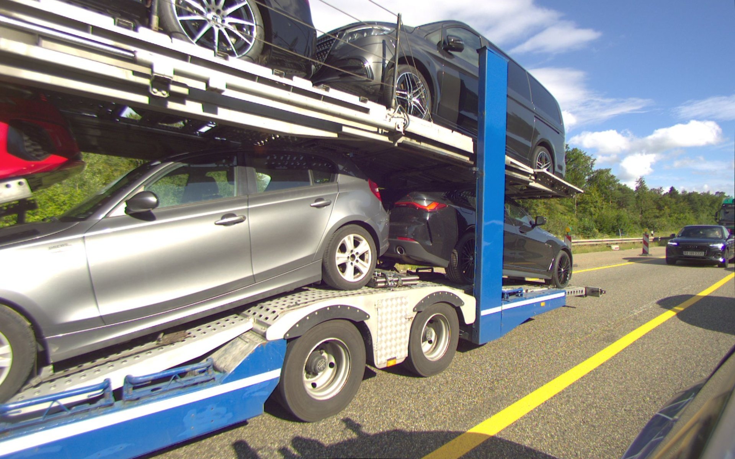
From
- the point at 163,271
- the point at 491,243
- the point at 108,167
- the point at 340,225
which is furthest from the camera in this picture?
the point at 491,243

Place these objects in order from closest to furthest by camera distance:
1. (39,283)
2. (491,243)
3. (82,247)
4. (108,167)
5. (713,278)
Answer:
(39,283) → (82,247) → (108,167) → (491,243) → (713,278)

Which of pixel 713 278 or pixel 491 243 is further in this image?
pixel 713 278

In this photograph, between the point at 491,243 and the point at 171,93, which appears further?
the point at 491,243

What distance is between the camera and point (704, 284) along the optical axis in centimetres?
986

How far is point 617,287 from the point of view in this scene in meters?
9.27

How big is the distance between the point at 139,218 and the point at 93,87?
31.6 inches

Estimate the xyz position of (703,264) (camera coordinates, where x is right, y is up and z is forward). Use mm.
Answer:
(13712, -1507, 15271)

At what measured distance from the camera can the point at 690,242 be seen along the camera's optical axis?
15.1 meters

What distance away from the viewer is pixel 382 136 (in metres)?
3.46

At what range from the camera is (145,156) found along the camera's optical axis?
413 centimetres

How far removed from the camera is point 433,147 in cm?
396

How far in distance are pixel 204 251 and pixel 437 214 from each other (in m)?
2.74

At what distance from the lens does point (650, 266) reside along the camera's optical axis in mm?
14290

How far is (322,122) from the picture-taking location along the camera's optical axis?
313 centimetres

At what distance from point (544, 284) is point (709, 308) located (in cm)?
355

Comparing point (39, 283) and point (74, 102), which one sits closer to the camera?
point (39, 283)

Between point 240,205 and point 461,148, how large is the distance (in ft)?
8.64

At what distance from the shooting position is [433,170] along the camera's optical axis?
20.4 feet

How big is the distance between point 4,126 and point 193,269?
1274 millimetres

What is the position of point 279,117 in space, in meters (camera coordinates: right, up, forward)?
(-0.63, 0.79, 2.88)

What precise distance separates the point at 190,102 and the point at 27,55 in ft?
2.63

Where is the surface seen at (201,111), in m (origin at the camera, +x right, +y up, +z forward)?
(-1.07, 0.73, 2.53)
